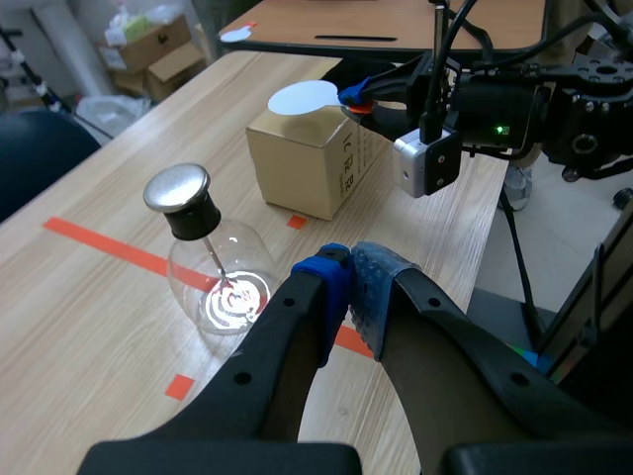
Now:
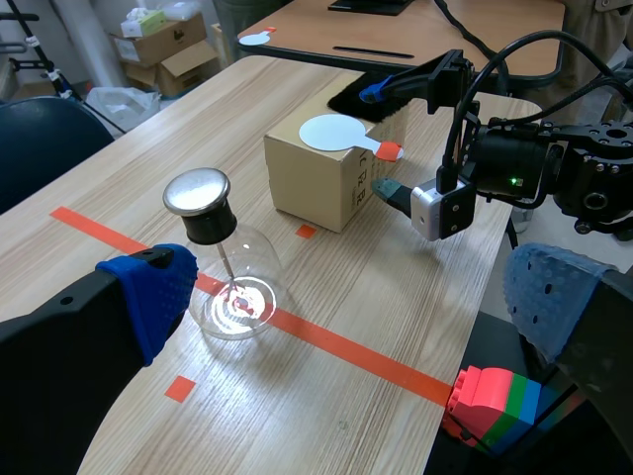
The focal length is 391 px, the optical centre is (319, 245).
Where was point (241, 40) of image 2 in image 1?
[223, 37]
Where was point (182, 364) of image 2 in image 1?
[180, 363]
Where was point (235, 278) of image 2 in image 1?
[227, 273]
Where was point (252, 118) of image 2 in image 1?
[237, 114]
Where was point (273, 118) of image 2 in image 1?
[258, 111]
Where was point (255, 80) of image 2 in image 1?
[238, 76]
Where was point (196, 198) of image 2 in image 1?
[176, 194]
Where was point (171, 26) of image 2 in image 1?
[155, 30]
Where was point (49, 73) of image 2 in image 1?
[37, 87]
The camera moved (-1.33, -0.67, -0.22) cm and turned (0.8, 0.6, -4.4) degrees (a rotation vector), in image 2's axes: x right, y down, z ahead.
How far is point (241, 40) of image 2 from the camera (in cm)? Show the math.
Same point in image 1: (223, 37)
Lens distortion: small
Without the rotation = (223, 37) rotated by (-0.8, -0.6, 4.4) degrees = (235, 37)
Parallax in x = 235 − 241 = -6 px, too small to triangulate
Depth by eye ≈ 86.8 cm
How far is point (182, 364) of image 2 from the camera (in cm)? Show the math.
Same point in image 1: (180, 363)
Lens distortion: small
Without the rotation = (180, 363) rotated by (-0.8, -0.6, 4.4) degrees = (166, 358)
Parallax in x = 166 − 182 = -16 px
Pixels from centre = 166 − 319 = -153 px
Depth = (focal length × move right − pixels from centre × move ahead) ÷ parallax = (391 × (-1.33) − (-153) × (-0.22)) ÷ (-16) = (-520.03 − 33.66) ÷ (-16) = -553.69 ÷ (-16) = 34.6 cm
